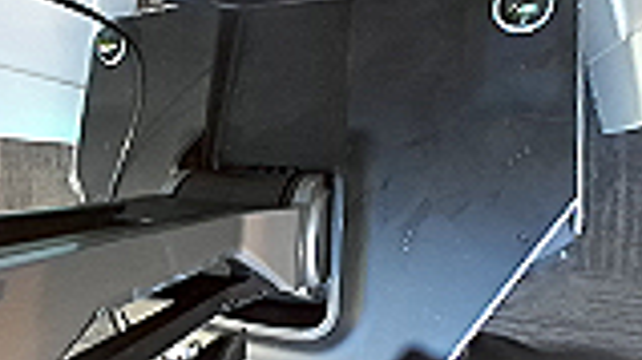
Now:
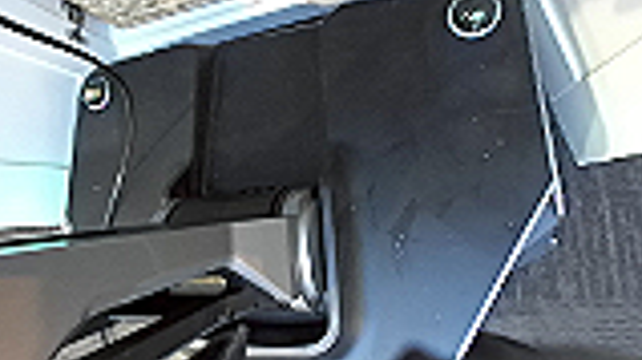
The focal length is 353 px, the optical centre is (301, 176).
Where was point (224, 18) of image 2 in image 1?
out of view
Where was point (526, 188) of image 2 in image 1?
[547, 201]
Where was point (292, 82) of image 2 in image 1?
[316, 58]
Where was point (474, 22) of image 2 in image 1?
[522, 15]
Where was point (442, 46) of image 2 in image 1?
[483, 39]
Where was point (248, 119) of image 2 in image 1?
[266, 91]
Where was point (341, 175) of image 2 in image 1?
[356, 165]
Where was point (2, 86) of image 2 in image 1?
[13, 29]
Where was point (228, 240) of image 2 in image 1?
[237, 232]
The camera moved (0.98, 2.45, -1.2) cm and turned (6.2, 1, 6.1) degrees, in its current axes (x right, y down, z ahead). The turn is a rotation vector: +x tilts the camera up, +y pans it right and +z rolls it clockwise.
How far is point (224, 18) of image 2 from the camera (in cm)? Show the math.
Match in image 1: out of view, so can't triangulate
Estimated depth ≈ 71.2 cm
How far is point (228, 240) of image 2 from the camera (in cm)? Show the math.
Match in image 1: (237, 232)
Lens distortion: small
Corrected for the turn = (237, 232) rotated by (-6.2, -1, -6.1) degrees = (238, 279)
Disparity in y = 279 − 240 = 39 px
Pixels from centre = 279 − 176 = 103 px
Depth = (focal length × move down − pixels from centre × move ahead) ÷ disparity = (353 × 2.45 − 103 × (-1.2)) ÷ 39 = (864.85 − (-123.6)) ÷ 39 = 988.45 ÷ 39 = 25.3 cm
